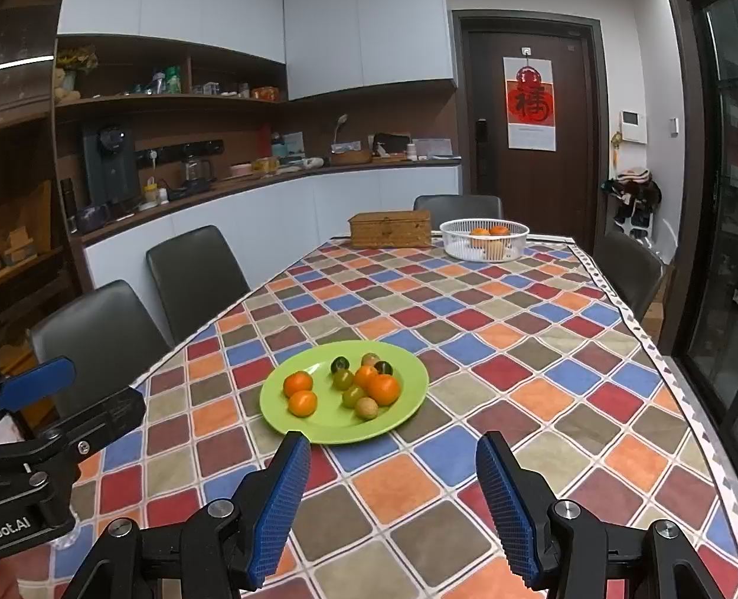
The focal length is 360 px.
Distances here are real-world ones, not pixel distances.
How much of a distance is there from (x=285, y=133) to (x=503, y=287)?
222.1cm

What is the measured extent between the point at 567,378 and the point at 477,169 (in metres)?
2.176

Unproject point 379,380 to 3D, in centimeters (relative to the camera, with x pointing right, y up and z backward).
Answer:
(1.2, -9.8, -43.2)

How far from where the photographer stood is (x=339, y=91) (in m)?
1.981

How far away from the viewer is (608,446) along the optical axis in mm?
318

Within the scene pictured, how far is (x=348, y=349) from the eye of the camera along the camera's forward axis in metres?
0.551

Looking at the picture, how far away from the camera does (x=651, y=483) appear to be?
0.836 feet

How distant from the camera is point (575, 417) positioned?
372mm

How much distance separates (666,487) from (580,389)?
0.190 m

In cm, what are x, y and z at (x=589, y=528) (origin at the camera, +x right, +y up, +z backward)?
(5.1, -5.2, -6.1)

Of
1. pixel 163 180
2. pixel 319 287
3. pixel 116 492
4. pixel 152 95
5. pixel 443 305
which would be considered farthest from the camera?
pixel 163 180

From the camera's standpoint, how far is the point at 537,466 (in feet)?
1.036

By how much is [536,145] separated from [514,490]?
257.6cm

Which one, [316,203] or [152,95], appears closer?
[152,95]

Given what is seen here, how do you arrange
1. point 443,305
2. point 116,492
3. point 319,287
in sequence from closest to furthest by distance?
point 116,492, point 443,305, point 319,287

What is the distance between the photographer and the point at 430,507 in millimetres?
293

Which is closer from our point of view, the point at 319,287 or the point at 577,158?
the point at 319,287

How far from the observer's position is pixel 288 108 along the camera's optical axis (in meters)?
2.221

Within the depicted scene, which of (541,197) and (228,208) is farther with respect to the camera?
(541,197)

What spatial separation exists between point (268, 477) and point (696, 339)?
220.0 centimetres

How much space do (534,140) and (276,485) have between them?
259.7 centimetres

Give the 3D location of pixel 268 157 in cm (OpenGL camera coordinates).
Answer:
(-67.9, 96.0, -226.0)

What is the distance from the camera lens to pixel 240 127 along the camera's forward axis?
2082 millimetres
